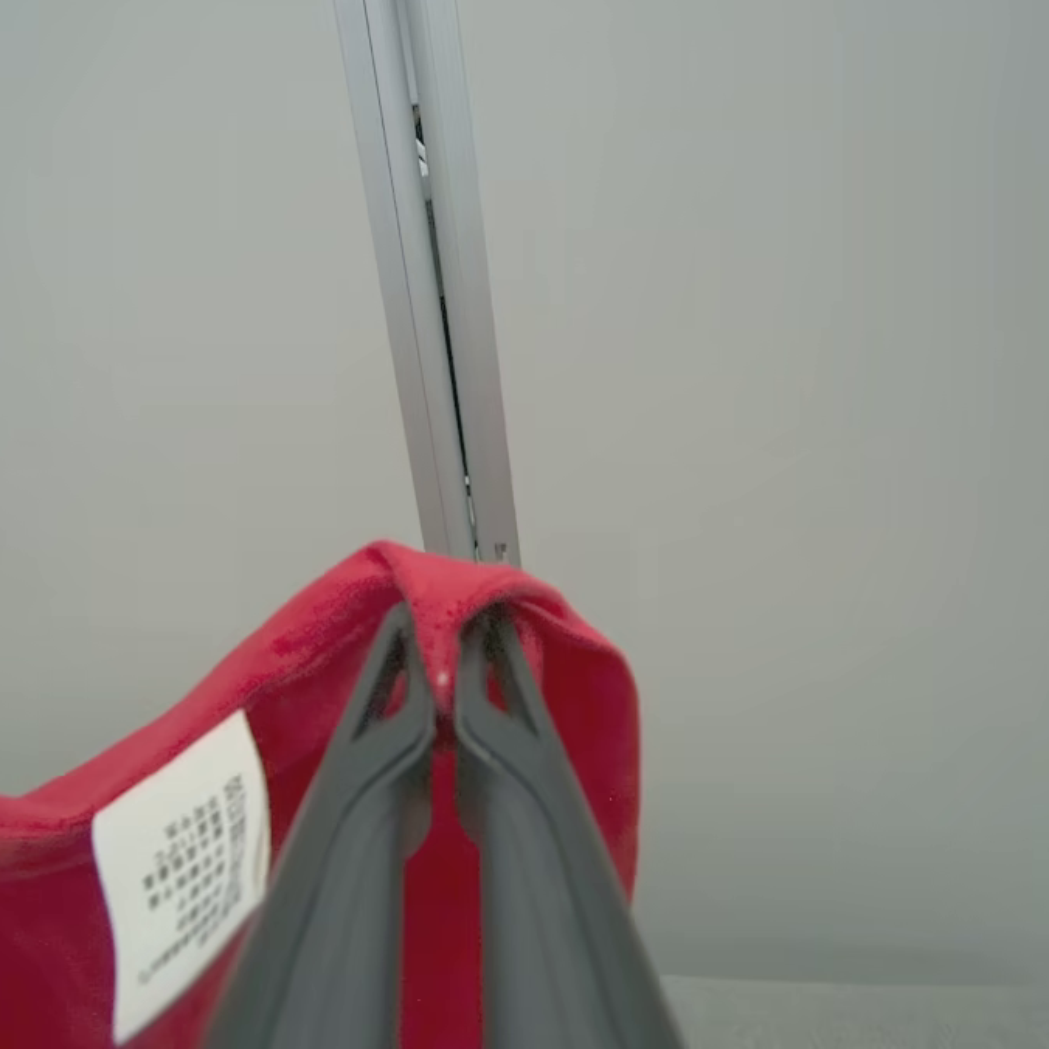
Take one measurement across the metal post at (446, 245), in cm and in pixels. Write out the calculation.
True size ≈ 7.4 cm
Edges: (376, 254), (484, 241)
Apparent size = √((484 − 376)² + (254 − 241)²) = 109 px
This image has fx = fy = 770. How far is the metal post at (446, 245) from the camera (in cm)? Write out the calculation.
Distance from the camera = focal length × true size / apparent size = 770 × 7.4 / 109 = 52.3 cm
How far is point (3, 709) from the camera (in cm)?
69.2
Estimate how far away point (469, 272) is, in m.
0.525
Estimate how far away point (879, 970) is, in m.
0.571
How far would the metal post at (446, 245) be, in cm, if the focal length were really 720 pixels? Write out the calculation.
Distance from the camera = focal length × true size / apparent size = 720 × 7.4 / 109 = 48.9 cm
